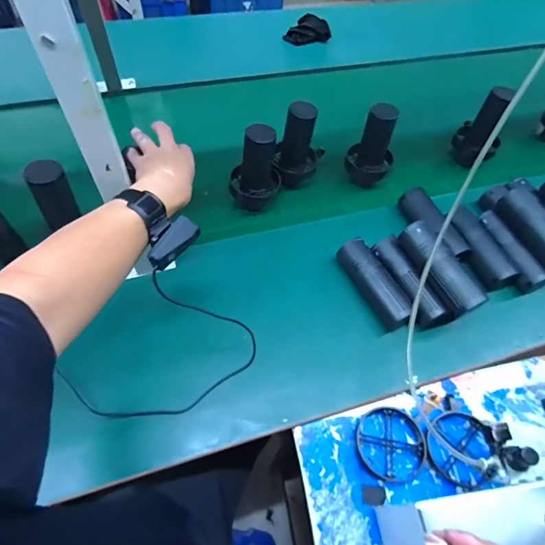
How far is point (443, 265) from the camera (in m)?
0.595
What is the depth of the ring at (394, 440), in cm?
55.4
